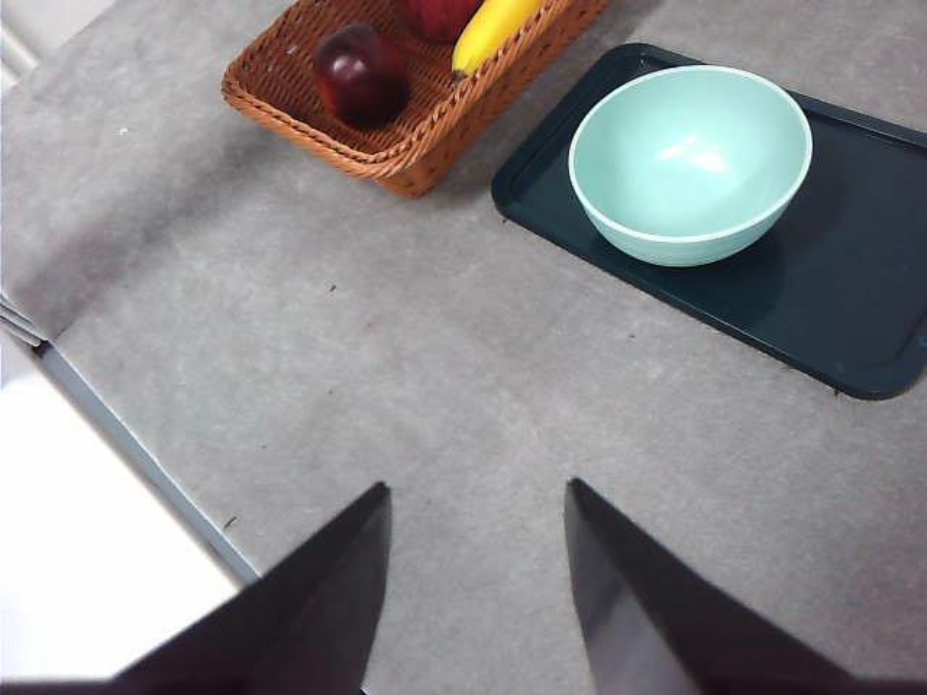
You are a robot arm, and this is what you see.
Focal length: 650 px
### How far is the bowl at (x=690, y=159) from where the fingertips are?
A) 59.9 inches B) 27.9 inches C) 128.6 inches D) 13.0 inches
D) 13.0 inches

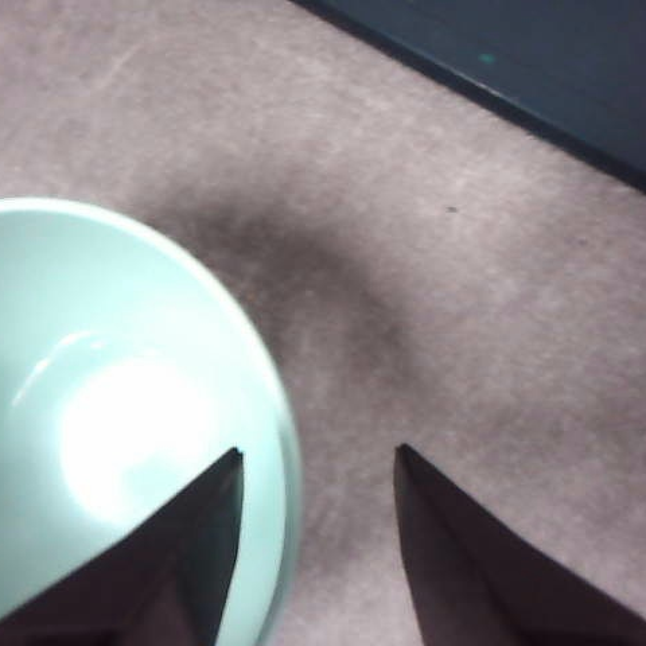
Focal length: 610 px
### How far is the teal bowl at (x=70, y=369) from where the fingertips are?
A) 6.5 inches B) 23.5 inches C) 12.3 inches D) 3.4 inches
D) 3.4 inches

